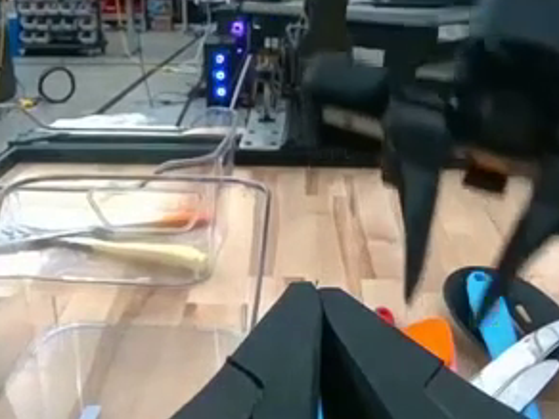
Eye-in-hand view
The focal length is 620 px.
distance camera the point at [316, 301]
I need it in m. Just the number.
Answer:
0.097
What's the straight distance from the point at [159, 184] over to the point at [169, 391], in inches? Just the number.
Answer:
11.7
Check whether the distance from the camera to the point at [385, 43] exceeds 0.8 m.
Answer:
yes
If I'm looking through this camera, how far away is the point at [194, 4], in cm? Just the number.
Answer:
440.8
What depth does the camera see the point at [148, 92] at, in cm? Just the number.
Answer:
360.9
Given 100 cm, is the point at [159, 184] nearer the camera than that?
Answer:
yes
